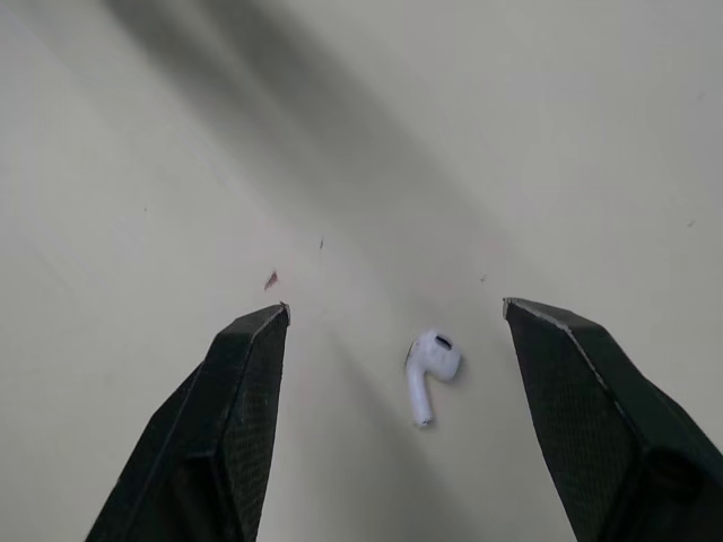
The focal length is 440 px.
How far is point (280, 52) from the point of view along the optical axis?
0.20 meters

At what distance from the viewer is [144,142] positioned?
0.600 ft

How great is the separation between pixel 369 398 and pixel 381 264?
0.05m

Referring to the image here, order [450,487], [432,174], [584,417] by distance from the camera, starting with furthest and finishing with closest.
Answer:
[432,174] → [450,487] → [584,417]

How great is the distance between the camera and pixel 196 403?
65 mm

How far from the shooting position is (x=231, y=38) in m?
0.20

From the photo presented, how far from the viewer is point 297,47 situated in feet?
0.66

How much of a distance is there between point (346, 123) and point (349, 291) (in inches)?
2.99

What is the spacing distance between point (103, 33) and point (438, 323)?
0.648 ft

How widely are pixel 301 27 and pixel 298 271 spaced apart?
122 mm

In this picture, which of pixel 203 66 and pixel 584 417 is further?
pixel 203 66

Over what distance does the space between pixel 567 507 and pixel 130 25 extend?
245mm

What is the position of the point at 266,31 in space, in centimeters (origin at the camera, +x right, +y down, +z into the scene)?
(-4.4, -11.3, 20.4)

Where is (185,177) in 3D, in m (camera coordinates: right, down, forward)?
(-0.071, -0.039, 0.178)

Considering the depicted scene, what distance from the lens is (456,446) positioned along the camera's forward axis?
0.458 feet

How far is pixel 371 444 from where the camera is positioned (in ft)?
0.46

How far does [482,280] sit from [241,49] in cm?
15.0

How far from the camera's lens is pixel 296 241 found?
0.555 ft

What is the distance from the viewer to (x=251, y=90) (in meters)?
0.19

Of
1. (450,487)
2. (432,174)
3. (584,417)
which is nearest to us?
(584,417)

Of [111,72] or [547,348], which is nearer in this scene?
[547,348]

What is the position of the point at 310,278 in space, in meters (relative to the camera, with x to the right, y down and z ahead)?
(-0.019, 0.001, 0.163)

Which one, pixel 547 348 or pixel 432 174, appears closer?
pixel 547 348
